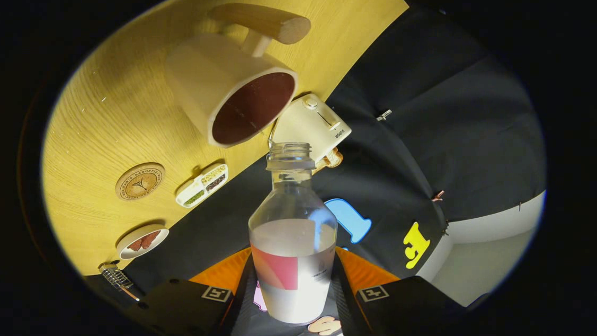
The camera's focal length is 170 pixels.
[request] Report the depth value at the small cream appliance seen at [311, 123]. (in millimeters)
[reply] Maybe 409 mm.
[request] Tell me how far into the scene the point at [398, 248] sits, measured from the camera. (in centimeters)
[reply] About 81.9 cm from the camera.
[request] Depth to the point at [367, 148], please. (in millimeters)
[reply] Estimated at 992 mm.
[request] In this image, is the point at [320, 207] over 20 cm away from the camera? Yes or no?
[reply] No.
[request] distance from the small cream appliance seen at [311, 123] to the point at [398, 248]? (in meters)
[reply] ~0.980 m
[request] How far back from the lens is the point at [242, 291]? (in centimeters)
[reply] It's 6.9 cm away.
